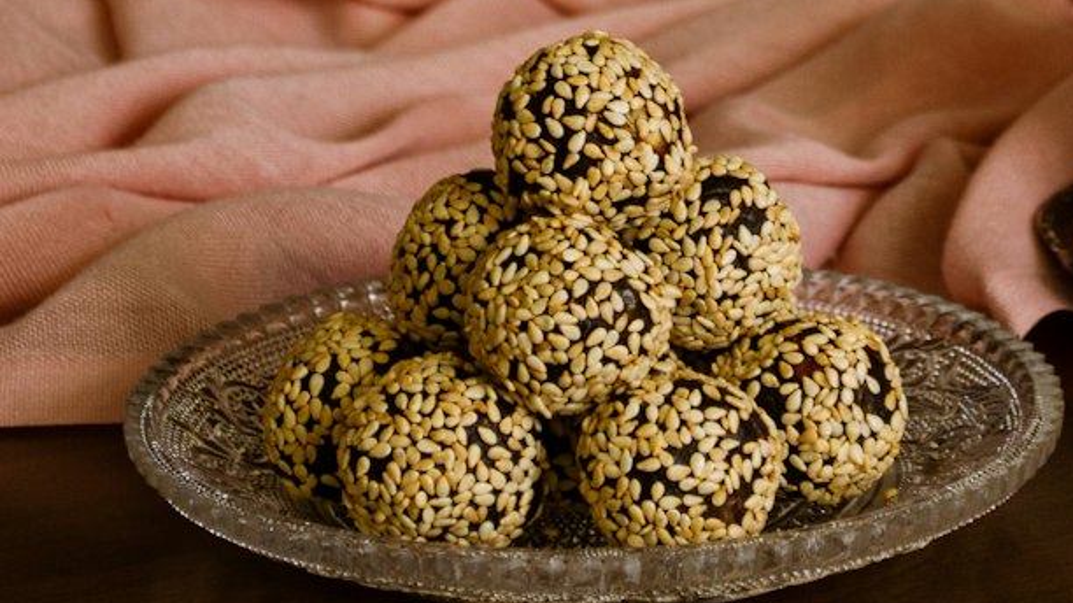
In reality, the pile of sesame balls is 4 inches wide.
The pile of sesame balls is at a depth of 36 inches.
